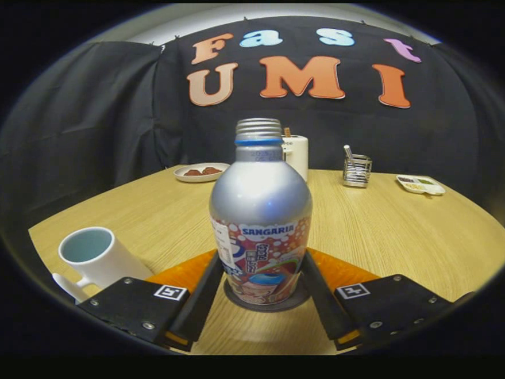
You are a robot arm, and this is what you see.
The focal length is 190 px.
[INFO] width (the bottle): 6.2 cm
[INFO] straight-line distance the small plate @ 189,178 to the white cup @ 296,142: 38.5 cm
[INFO] estimated depth of the small plate @ 189,178: 62.2 cm
